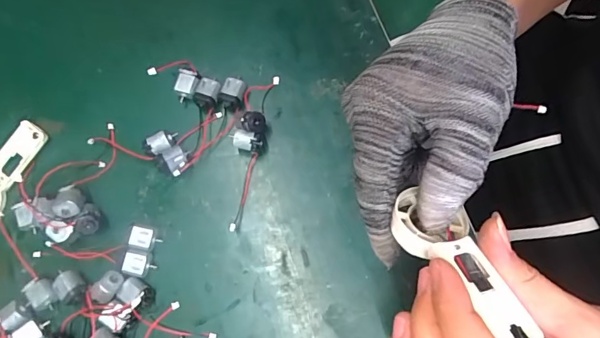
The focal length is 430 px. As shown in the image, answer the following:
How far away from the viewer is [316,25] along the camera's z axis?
0.38 meters

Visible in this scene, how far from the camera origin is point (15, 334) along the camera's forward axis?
0.31 meters

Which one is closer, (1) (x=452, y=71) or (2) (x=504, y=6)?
(1) (x=452, y=71)

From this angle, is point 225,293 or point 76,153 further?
point 76,153

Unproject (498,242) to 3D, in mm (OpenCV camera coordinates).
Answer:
(98, 36, 210)

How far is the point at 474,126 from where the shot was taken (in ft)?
0.69

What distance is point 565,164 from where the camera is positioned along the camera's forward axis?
39.3cm

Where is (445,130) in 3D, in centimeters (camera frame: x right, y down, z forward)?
(7.4, -1.9, 21.6)

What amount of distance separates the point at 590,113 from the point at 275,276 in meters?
0.29

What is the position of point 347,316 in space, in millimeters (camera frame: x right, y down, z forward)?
(36, 111, 321)

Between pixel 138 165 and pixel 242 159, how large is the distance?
0.09 meters

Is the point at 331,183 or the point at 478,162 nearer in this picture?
the point at 478,162

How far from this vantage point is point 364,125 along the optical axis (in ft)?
0.74

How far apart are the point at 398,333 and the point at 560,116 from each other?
287 millimetres

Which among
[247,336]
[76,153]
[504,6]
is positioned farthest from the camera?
[76,153]

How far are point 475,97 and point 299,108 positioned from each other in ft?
0.56

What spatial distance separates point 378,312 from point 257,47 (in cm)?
24.3

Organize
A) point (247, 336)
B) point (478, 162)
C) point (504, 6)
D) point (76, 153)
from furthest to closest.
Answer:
point (76, 153), point (247, 336), point (504, 6), point (478, 162)

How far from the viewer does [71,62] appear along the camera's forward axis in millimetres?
382

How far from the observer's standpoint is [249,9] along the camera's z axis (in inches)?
15.26

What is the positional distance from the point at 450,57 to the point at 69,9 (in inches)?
13.41

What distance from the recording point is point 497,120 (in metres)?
0.21

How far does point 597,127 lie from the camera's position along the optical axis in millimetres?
349
